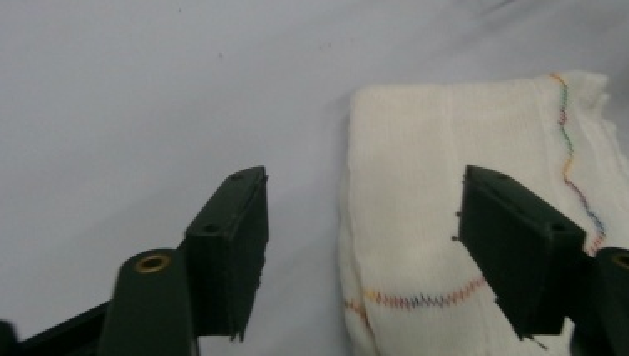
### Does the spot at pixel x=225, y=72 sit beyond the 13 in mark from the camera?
No.

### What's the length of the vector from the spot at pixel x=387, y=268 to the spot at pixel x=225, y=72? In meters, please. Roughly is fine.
Approx. 0.14 m.

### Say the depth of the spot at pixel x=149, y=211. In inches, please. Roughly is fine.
Approx. 6 in.

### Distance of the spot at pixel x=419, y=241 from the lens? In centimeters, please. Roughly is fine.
Approx. 14 cm.

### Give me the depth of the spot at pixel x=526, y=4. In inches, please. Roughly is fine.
Approx. 10 in.

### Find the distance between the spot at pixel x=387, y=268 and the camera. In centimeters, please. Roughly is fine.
Approx. 14 cm.

